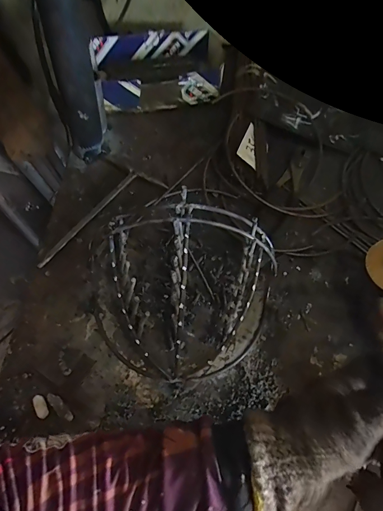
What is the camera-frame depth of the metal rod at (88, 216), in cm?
49.3
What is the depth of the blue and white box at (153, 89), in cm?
62.9
